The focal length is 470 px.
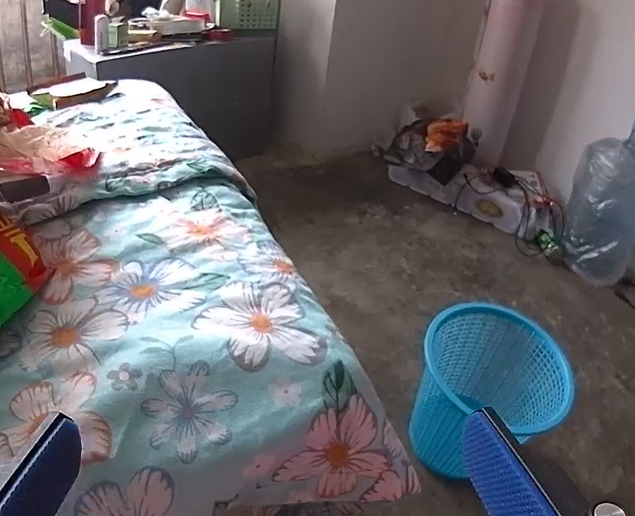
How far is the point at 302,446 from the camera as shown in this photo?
0.228m

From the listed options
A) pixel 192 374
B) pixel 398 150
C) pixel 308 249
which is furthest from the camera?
pixel 398 150

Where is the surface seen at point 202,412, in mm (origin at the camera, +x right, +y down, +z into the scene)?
(-56, 75, 217)

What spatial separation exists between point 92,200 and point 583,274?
1339 mm

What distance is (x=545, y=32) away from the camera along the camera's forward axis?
132.4 cm

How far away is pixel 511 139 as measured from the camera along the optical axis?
5.274 feet

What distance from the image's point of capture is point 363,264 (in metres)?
1.097

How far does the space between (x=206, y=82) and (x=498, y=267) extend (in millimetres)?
925

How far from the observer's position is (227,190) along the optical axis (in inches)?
14.94

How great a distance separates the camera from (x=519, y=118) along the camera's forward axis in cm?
155.1

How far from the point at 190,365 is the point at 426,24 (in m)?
1.524

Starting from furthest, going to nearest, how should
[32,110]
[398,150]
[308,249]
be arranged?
1. [398,150]
2. [308,249]
3. [32,110]

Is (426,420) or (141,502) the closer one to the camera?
(141,502)

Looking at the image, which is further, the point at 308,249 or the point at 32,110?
the point at 308,249

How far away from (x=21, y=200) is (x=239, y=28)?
47.26 inches

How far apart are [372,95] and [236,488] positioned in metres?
1.456

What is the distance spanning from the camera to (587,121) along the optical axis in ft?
4.465

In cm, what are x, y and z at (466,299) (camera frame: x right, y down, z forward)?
(34.5, 9.1, 105.0)

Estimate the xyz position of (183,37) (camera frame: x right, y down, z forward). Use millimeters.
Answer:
(-357, -619, 1165)

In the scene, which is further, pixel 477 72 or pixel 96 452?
pixel 477 72

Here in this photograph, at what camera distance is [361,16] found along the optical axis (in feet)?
4.121

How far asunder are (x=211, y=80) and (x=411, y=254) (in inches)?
28.24

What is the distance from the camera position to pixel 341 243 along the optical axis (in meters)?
1.151
